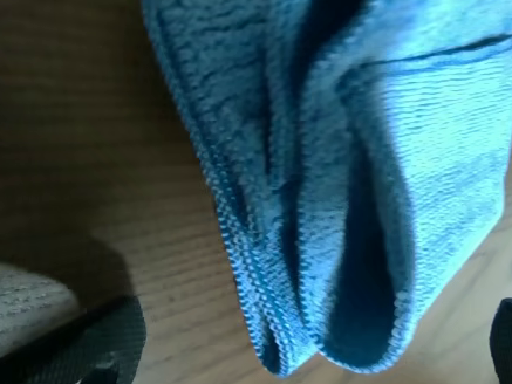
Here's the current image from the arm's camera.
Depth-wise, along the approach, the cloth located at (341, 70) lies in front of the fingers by 1 in.
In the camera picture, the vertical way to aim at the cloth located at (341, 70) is up.
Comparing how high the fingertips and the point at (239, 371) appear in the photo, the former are higher.
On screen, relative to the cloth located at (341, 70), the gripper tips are lower.
